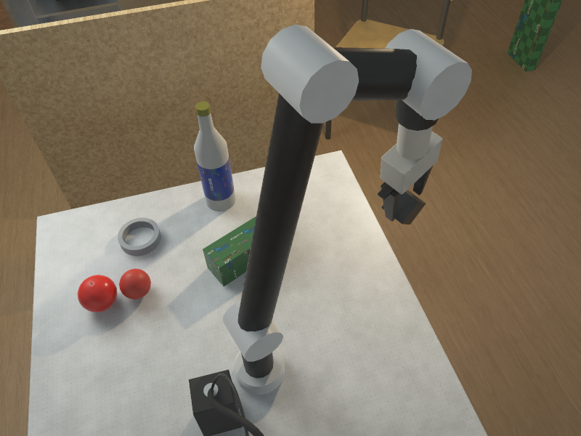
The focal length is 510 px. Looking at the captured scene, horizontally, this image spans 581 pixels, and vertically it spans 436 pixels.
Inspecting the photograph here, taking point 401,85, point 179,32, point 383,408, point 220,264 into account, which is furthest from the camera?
point 179,32

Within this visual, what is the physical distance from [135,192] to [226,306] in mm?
765

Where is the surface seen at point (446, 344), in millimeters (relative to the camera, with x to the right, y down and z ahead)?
(582, 471, 1920)

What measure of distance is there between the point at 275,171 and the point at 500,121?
7.921 feet

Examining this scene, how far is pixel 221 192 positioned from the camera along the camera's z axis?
1248mm

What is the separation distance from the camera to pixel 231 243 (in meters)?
1.139

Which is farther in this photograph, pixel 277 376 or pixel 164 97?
pixel 164 97

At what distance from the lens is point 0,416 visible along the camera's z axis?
179.1 cm

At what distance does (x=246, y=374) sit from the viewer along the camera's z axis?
987mm

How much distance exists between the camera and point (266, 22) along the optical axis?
1397 millimetres

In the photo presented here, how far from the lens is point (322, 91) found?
1.743 ft

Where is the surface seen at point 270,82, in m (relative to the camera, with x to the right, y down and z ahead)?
(-0.022, -0.151, 0.574)

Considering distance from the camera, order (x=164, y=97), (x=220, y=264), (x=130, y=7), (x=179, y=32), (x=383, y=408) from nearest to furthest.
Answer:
(x=383, y=408) → (x=220, y=264) → (x=179, y=32) → (x=164, y=97) → (x=130, y=7)

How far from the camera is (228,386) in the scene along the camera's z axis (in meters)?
0.881

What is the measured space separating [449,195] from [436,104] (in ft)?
6.202

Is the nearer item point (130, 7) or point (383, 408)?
point (383, 408)

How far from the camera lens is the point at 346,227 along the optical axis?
125.4 centimetres

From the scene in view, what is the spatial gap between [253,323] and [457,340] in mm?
1327

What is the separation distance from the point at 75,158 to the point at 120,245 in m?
0.491

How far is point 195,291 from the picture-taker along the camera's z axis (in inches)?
45.29

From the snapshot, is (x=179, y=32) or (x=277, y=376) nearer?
(x=277, y=376)

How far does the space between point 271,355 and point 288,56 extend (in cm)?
60.6

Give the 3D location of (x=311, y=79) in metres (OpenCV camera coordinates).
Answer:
(0.021, -0.138, 0.512)
